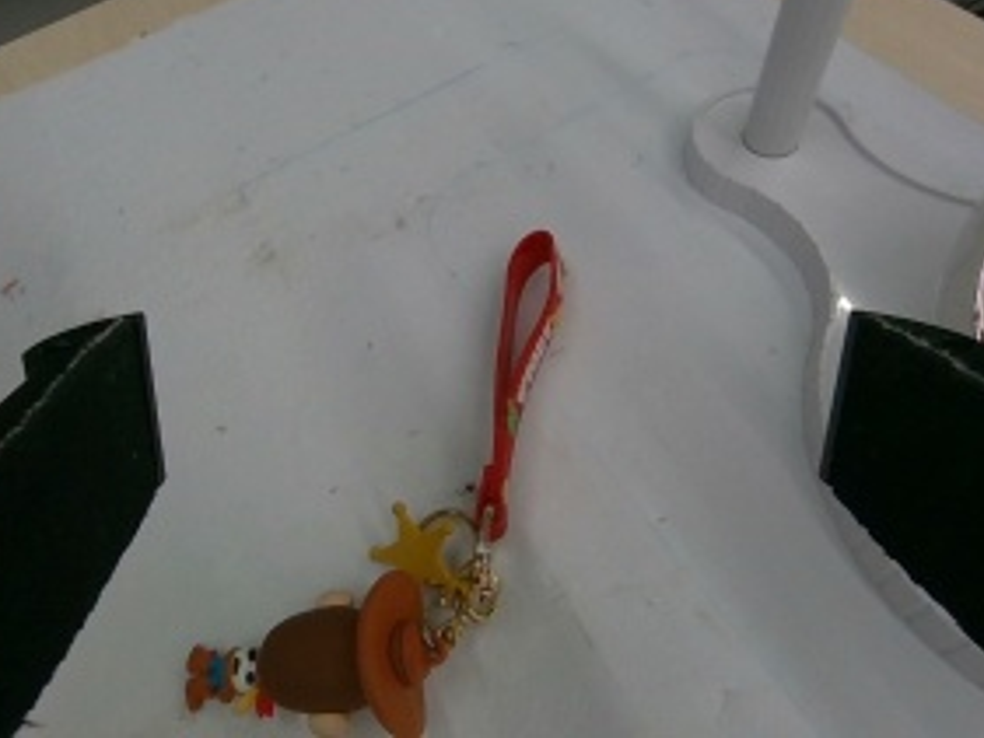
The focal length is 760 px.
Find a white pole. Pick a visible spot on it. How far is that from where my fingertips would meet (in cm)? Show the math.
Where the fingertips would meet: pixel (469, 361), depth: about 11.2 cm
White pole: pixel (789, 75), depth: about 25.5 cm
Ahead = object depth - fingertip depth = 25.5 - 11.2 = 14.3 cm
Right of the fingertips: about 11.9 cm
Down from the fingertips: about -8.8 cm
Total distance = sqrt(ahead^2 + right^2 + down^2) = sqrt(14.3^2 + 11.9^2 + (-8.8)^2) = 20.6 cm
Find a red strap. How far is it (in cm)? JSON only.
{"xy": [537, 257], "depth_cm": 27.1}
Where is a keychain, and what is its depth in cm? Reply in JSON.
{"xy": [344, 659], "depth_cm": 19.1}
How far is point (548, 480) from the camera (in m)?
0.24
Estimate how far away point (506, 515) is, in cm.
22.3
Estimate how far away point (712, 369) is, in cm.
25.0
